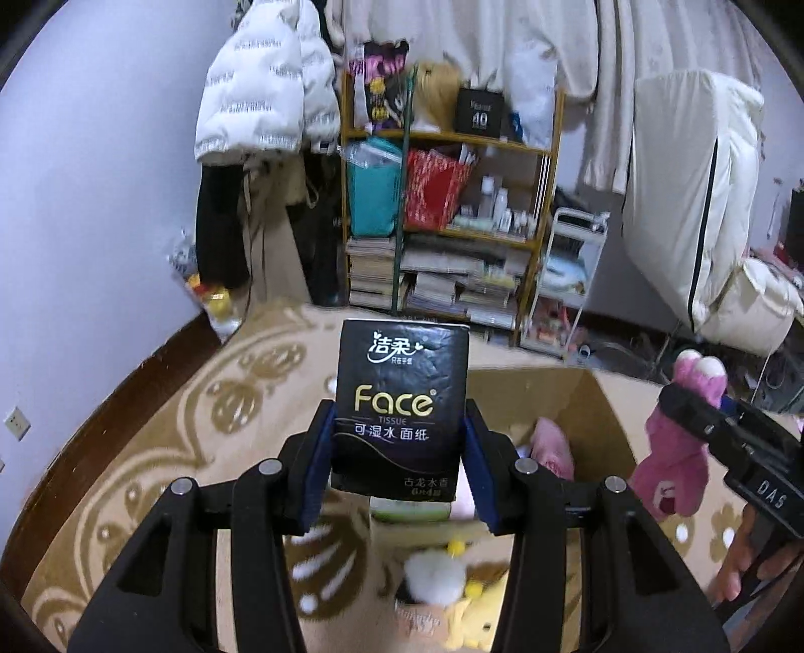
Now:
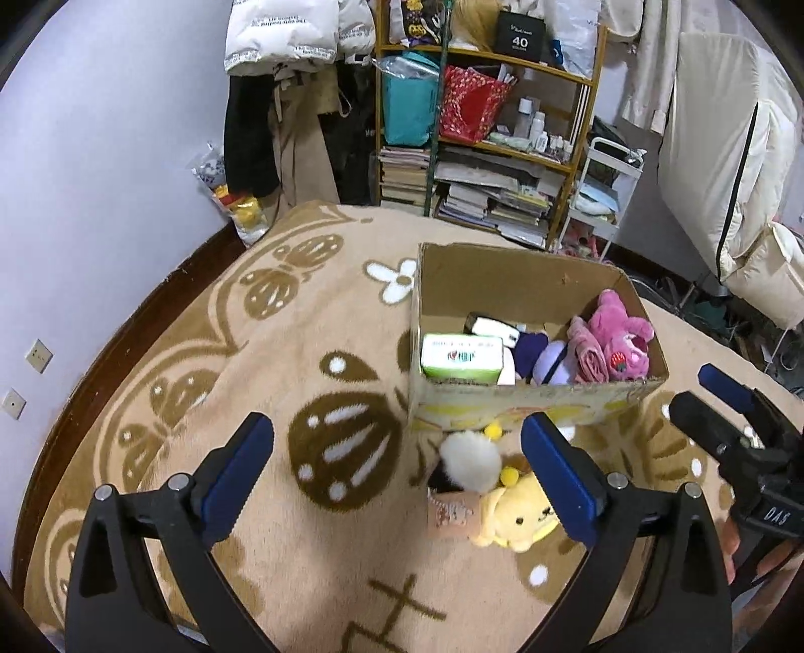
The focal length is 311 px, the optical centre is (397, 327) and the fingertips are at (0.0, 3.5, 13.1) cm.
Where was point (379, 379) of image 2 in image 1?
[342, 501]
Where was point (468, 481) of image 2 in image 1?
[431, 596]
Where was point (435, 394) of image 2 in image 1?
[389, 530]
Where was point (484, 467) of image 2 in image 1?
[447, 583]
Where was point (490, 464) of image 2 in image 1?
[453, 580]
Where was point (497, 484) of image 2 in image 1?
[461, 597]
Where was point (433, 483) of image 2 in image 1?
[401, 596]
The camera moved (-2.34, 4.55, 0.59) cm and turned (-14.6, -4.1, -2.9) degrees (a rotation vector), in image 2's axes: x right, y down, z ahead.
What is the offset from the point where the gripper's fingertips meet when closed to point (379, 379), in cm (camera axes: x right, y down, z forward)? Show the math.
Match in image 1: (342, 501)
Lens distortion: too large to triangulate
Depth ≈ 31.3 cm
Right of the camera = (x − centre x) × depth ÷ focal length = (379 − 397) × 31.3 ÷ 311 = -1.8 cm
Down from the camera = (y − centre y) × depth ÷ focal length = (379 − 327) × 31.3 ÷ 311 = 5.2 cm
From the fingertips = (right, down, depth) − fingertips = (-1.8, 5.2, 31.3) − (0.0, 3.5, 13.1) = (-1.8, 1.7, 18.2) cm
Between the fingers? no
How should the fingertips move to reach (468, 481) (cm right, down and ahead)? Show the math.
Match in image 1: (431, 596)
Lens distortion: too large to triangulate
Depth ≈ 22.4 cm
Right of the camera ≈ 5.7 cm
Down from the camera ≈ 12.4 cm
From the fingertips = (right, down, depth) − fingertips = (5.7, 12.4, 22.4) − (0.0, 3.5, 13.1) = (5.7, 8.9, 9.3) cm
Between the fingers? no
